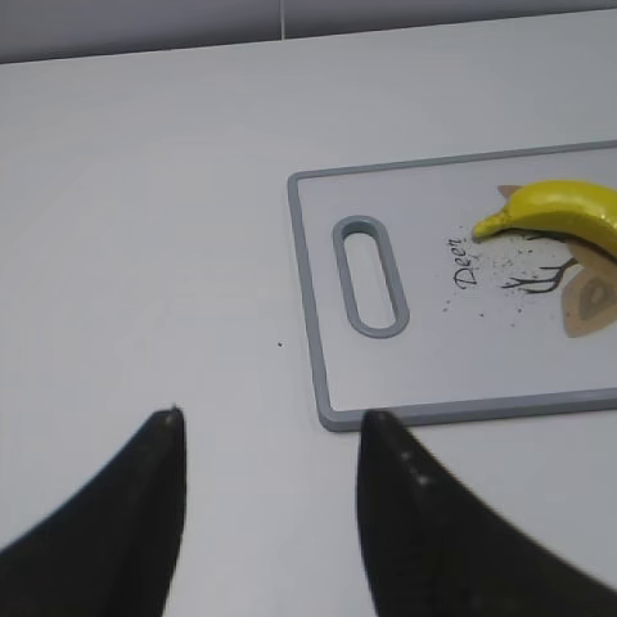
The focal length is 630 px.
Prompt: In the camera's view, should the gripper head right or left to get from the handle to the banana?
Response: right

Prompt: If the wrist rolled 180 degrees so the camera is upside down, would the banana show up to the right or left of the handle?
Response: left

